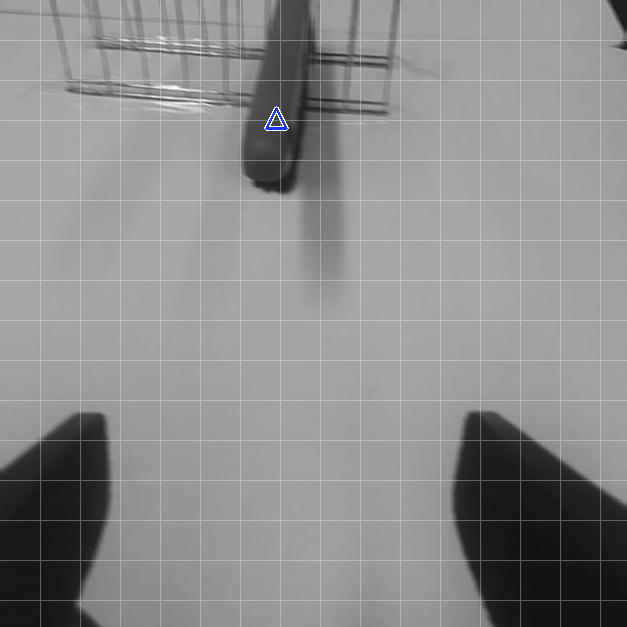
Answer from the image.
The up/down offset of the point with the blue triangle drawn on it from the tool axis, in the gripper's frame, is 3.2 cm up.
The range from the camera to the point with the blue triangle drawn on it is 36.9 cm.
